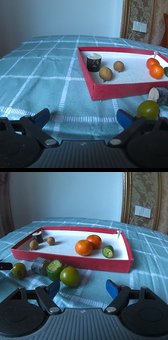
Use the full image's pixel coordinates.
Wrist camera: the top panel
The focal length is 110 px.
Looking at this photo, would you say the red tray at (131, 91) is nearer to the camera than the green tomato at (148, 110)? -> no
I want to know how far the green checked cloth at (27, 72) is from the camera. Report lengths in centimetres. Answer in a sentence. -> From the viewpoint of this photo, the green checked cloth at (27, 72) is 25.1 cm away.
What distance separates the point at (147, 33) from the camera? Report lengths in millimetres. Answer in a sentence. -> In camera coordinates, the point at (147, 33) has a depth of 868 mm.
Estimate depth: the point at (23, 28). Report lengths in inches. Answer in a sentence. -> The range from the camera to the point at (23, 28) is 26.5 in.
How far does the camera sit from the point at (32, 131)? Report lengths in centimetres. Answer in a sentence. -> The point at (32, 131) lies at roughly 6.9 cm from the camera.
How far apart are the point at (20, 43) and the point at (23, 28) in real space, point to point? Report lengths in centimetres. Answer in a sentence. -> The segment joining the point at (20, 43) and the point at (23, 28) has a length of 12.7 cm.
